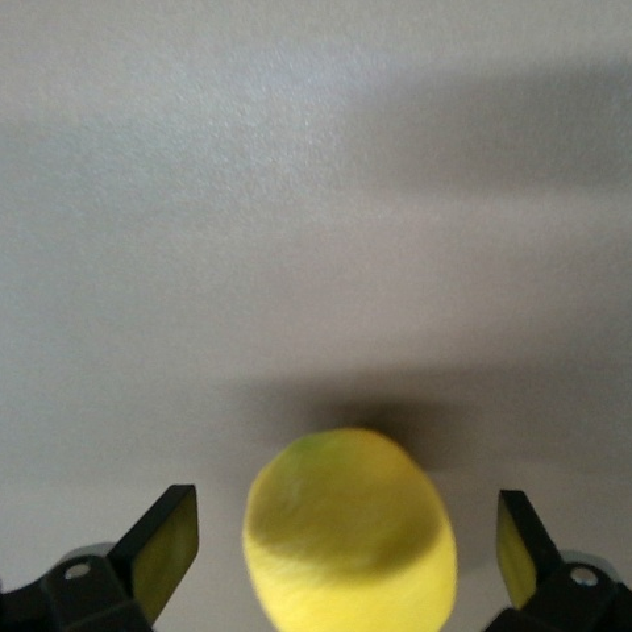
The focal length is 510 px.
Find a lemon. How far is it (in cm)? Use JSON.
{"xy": [348, 543], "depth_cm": 13.5}
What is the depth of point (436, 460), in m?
0.191
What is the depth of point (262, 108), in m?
0.156
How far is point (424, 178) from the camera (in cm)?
15.7
